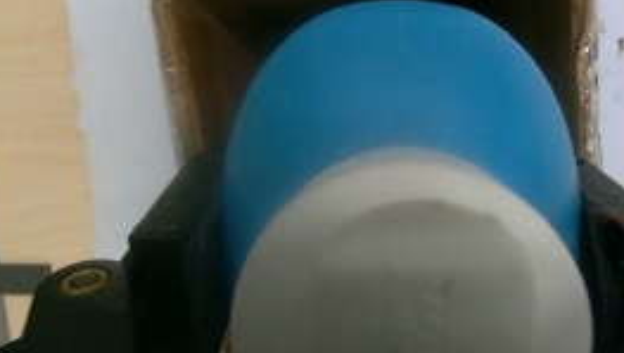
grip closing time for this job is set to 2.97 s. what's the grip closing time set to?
2.97 s
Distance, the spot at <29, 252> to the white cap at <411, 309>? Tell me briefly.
The distance separating the spot at <29, 252> and the white cap at <411, 309> is roughly 34.2 centimeters.
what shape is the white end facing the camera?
it looks round, though the bottom of it is cut off by the frame.
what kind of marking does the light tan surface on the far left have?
it has a faint wood grain.
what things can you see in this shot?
there's a blue item with a white cap-like end, black gripper parts, a brown cardboard box and a pale wood surface with something white on it.
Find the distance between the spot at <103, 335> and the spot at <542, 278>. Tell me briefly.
The distance from the spot at <103, 335> to the spot at <542, 278> is 5.2 centimeters.
